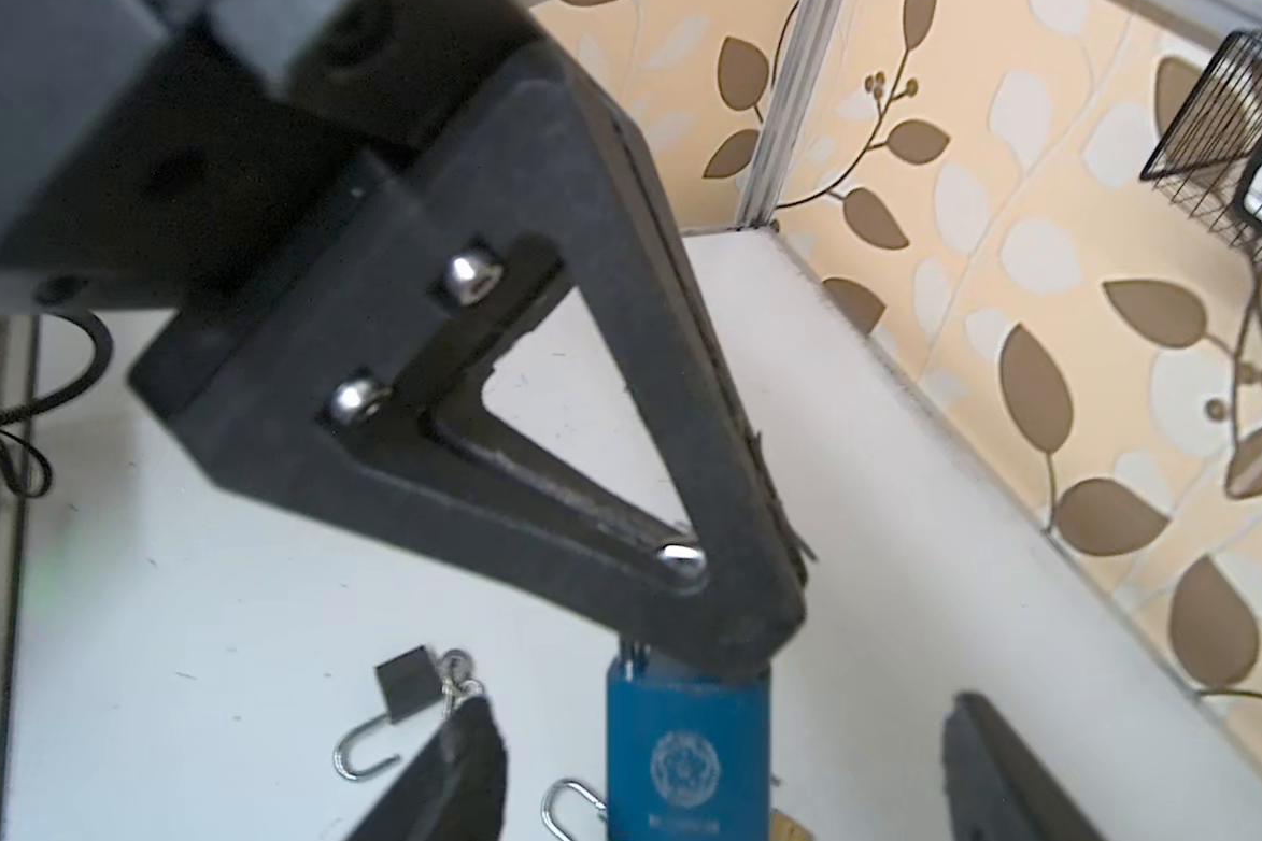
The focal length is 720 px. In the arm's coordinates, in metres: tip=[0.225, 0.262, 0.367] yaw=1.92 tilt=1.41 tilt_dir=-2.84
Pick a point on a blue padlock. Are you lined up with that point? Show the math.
Blue padlock: at (691, 728)
Where the gripper would land, going straight down: (694, 783)
Gap right in the picture ≈ -0.001 m
Gap up in the picture ≈ 0.005 m
Picture right, in the arm's axes = (cos(yaw), sin(yaw)) = (cos(1.92), sin(1.92)) = (-0.342, 0.940)
Picture up, in the arm's axes = (-sin(yaw), cos(yaw)) = (-0.940, -0.342)
Move = gap right × picture right + gap up × picture up = -0.001 × (-0.342, 0.940) + 0.005 × (-0.940, -0.342) = (-0.004, -0.003) m
New position = tip + move = (0.225, 0.262) + (-0.004, -0.003) = (0.221, 0.259) m
Distance to move = √((-0.004)² + (-0.003)²) = 0.005 m
Lined up (within 0.02 m)? 0.005 < 0.02, so yes
